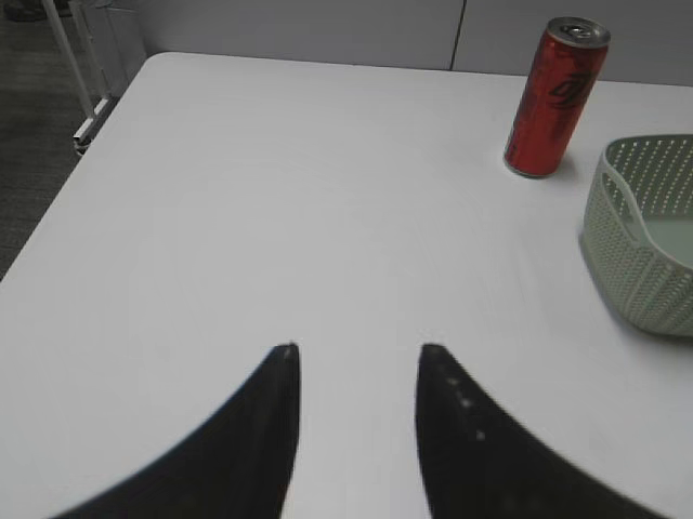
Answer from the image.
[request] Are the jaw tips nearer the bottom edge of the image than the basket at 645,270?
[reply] yes
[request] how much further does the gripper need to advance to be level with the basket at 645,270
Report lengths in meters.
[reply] 0.260 m
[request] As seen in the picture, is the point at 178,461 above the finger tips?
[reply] no
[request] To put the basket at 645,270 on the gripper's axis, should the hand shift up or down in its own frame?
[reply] down
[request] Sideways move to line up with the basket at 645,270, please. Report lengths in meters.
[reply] 0.215 m right
